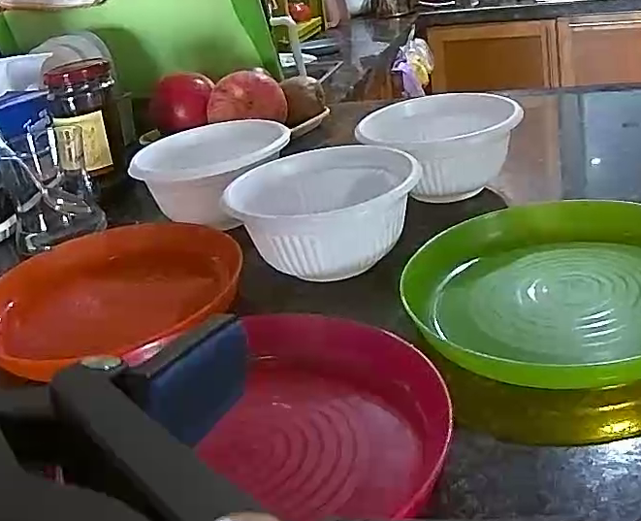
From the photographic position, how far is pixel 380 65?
1911mm

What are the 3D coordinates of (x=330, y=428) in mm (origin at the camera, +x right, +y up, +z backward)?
(2, -75, -318)

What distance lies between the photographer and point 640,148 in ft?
1.884

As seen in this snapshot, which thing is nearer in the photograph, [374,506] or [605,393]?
[374,506]

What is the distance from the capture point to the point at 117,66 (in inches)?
36.36

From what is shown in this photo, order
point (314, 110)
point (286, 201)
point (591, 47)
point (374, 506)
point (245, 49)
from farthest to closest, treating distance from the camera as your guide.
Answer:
point (591, 47) → point (245, 49) → point (314, 110) → point (286, 201) → point (374, 506)

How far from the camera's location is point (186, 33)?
869 mm

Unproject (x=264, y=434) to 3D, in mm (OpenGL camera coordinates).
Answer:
(-27, -79, -323)

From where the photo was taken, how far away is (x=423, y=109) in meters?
0.588

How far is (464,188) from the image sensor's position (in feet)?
1.711

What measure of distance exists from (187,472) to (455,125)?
0.541 m

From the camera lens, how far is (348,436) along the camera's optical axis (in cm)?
31.3

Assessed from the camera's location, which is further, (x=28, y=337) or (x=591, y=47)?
(x=591, y=47)

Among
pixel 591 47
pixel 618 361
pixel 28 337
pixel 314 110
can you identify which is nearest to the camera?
pixel 618 361

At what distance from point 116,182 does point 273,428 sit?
397 millimetres

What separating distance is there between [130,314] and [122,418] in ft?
1.262

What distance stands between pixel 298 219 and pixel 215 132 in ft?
0.762

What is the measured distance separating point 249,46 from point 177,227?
0.416 metres

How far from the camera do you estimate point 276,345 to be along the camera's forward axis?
376 millimetres

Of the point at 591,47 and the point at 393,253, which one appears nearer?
the point at 393,253

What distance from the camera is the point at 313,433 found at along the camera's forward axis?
0.318m

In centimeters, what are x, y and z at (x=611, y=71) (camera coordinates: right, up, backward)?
(109.6, 70.9, -251.8)

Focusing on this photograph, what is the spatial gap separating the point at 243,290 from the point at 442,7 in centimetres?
247.1
